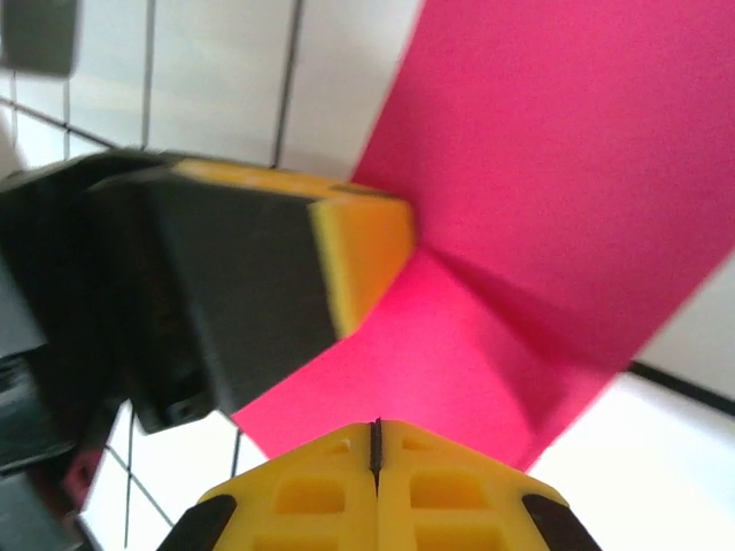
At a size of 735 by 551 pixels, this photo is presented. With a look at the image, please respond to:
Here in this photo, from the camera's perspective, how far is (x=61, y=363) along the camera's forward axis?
0.268 feet

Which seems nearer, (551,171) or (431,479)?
(431,479)

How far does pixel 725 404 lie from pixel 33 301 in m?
0.13

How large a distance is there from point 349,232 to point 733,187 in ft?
0.26

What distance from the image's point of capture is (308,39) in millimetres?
152

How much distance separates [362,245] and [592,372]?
0.210ft

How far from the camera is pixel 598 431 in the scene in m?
0.11

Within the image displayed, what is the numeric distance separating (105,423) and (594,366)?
0.12m

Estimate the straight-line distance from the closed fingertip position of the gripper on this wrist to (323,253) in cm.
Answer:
4.4

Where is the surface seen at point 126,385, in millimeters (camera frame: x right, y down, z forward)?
(-57, 25, 106)

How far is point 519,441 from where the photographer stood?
124 mm

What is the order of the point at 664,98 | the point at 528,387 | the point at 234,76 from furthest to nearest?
the point at 234,76
the point at 528,387
the point at 664,98

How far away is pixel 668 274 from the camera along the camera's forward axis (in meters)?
0.10

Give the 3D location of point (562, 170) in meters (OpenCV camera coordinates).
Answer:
(0.047, -0.026, 0.108)

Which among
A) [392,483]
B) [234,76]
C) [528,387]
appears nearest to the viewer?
[392,483]

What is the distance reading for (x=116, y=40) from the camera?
231 millimetres

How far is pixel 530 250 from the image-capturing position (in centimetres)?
11.5

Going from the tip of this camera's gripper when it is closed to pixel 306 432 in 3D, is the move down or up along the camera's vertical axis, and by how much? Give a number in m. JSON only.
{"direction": "down", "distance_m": 0.025}

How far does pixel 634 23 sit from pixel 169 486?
29.4cm

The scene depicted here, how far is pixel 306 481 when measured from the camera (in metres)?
0.07

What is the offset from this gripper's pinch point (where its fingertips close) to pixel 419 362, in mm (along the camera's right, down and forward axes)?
(14, -9, 48)

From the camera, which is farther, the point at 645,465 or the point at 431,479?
the point at 645,465

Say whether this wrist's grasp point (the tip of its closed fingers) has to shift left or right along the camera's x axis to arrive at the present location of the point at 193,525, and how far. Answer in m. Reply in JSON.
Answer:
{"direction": "left", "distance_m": 0.025}

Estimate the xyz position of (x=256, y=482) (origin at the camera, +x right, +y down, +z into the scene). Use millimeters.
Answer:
(-17, 30, 68)

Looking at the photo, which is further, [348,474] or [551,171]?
[551,171]

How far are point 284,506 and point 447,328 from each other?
7.6cm

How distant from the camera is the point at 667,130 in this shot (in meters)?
0.09
